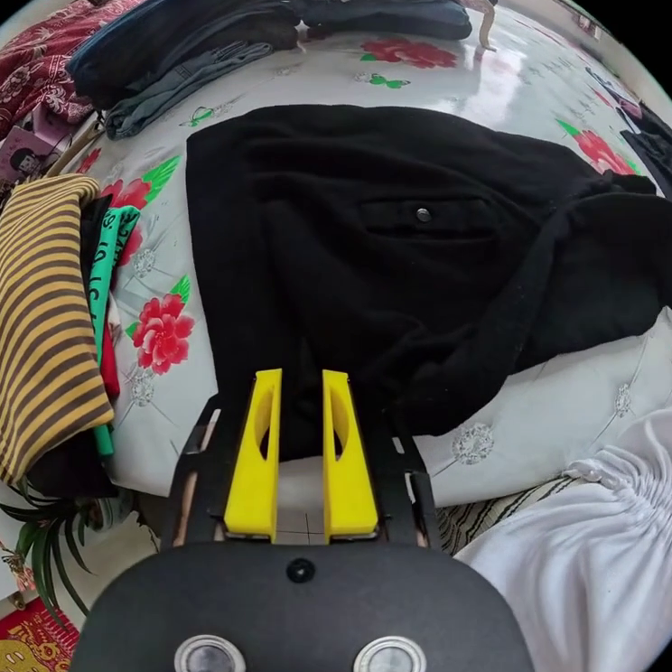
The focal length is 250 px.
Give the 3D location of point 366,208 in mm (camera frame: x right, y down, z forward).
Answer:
(30, -119, 224)

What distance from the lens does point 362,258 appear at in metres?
0.222

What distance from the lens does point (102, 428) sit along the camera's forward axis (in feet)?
0.683

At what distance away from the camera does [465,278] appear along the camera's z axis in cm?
21.2

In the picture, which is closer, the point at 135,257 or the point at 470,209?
the point at 470,209

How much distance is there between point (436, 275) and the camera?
8.39 inches

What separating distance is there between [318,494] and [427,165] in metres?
0.329

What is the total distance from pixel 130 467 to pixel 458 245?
441mm

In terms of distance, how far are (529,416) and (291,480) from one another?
23.3 cm

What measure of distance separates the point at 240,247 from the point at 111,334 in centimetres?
20.4

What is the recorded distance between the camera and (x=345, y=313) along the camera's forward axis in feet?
0.704

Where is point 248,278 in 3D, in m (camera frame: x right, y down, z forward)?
(-0.081, -0.056, 0.230)

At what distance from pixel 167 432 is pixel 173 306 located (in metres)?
0.140

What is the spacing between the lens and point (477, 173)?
0.212m

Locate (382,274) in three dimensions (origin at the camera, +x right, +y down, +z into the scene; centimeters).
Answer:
(4.1, -5.4, 22.0)

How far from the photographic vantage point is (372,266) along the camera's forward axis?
8.70 inches

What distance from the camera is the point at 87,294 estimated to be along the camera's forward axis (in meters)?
0.203

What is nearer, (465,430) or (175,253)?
(465,430)

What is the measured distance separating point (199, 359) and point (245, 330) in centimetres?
6.0

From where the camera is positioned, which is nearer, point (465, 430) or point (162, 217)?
point (465, 430)

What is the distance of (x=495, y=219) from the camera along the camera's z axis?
20.4 centimetres
